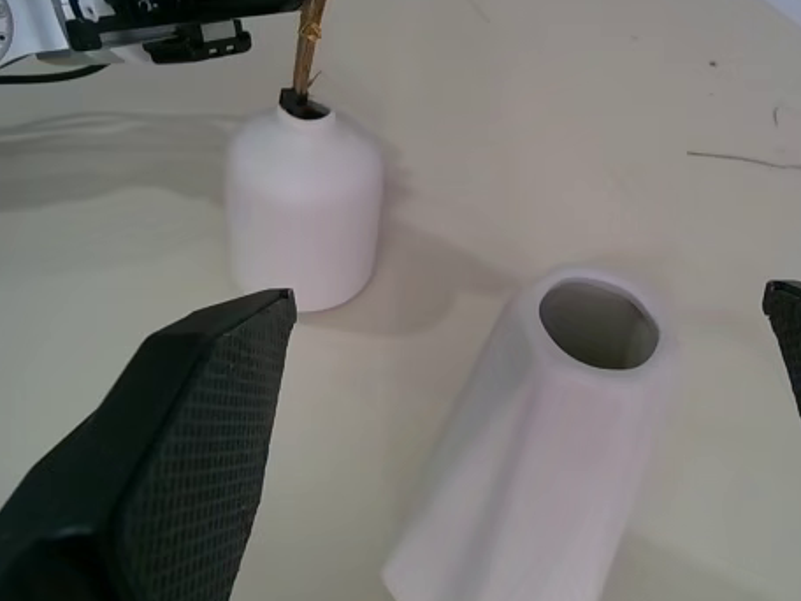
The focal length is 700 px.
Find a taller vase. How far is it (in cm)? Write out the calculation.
Pixel: (304, 173)
Edge pixels: (226, 196), (380, 206)
Span in the image = sqrt((380 - 226)^2 + (206 - 196)^2) = 154 px
Physical span: about 6.7 cm
Depth = focal length * physical span / span in the image = 700 * 6.7 / 154 = 30.5 cm
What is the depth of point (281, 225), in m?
0.30
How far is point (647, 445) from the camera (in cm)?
17.8
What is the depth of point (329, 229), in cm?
30.4
